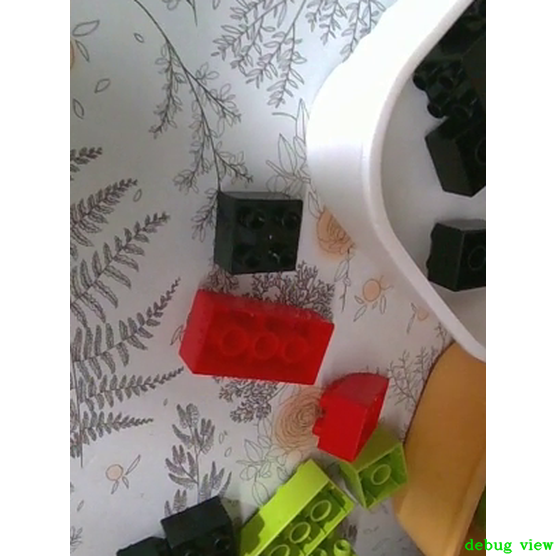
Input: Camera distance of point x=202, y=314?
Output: 22.3 centimetres
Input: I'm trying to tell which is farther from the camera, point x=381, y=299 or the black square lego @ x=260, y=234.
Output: point x=381, y=299
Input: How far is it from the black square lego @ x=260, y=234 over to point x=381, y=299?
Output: 9.7 centimetres
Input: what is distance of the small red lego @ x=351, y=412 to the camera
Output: 26.1 centimetres
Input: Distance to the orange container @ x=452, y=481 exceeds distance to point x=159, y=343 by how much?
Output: 5.3 centimetres
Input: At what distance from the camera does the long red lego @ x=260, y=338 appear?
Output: 23.4 centimetres
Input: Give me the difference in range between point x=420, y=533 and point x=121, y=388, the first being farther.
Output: 7.5 centimetres
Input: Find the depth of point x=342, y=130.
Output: 19.6 centimetres
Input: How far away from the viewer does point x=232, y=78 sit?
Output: 21.3 centimetres
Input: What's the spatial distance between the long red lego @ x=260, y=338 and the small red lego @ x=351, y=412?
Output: 6.4 centimetres
